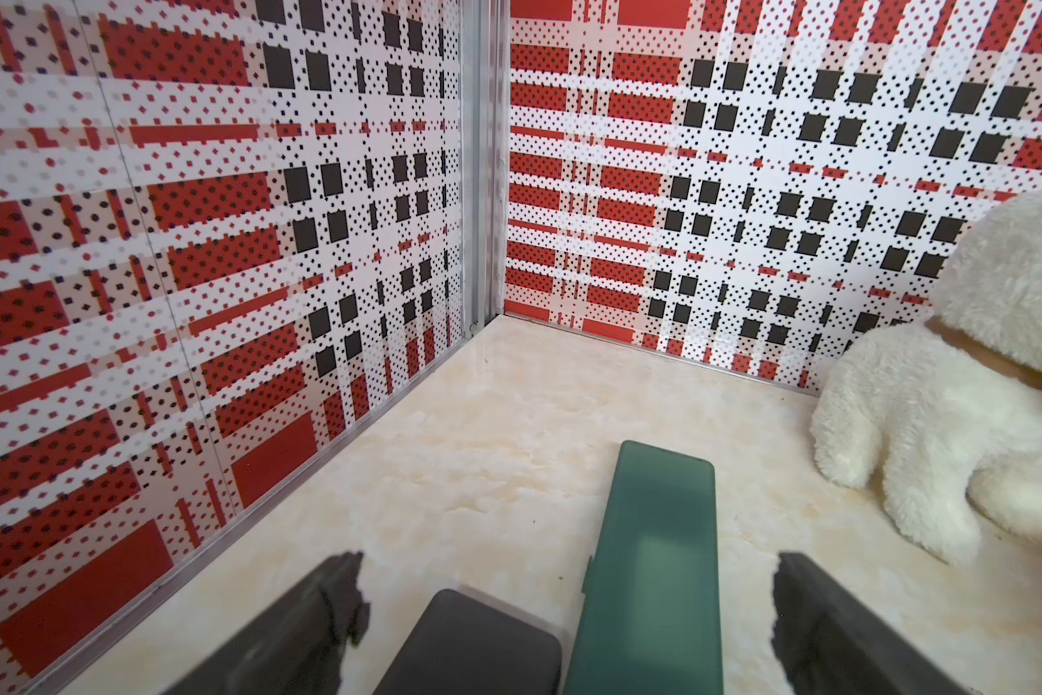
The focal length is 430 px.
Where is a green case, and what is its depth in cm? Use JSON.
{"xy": [647, 647], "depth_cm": 20.6}
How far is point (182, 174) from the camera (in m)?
0.24
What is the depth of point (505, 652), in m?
0.19
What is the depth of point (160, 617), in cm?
21.4
